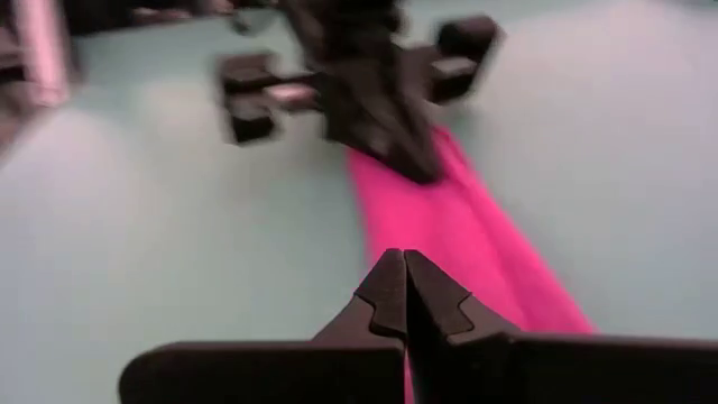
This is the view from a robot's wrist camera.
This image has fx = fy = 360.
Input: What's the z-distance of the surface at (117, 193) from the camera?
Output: 0.289 m
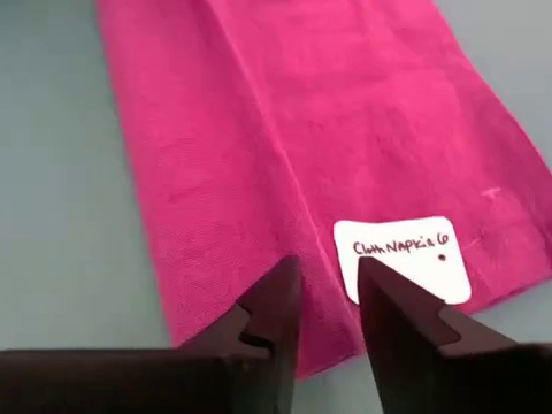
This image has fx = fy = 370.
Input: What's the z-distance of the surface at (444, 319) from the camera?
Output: 0.065 m
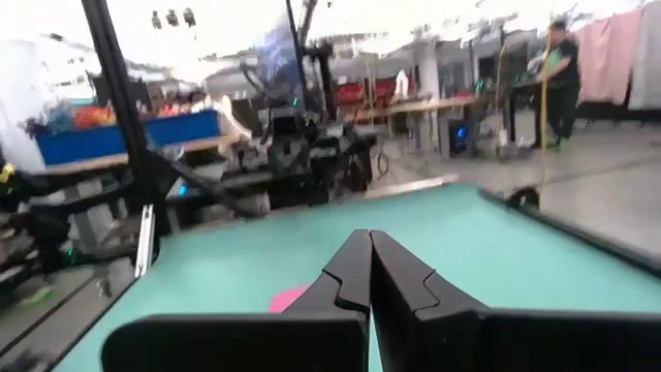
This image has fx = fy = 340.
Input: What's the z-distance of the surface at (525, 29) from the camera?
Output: 4.002 m
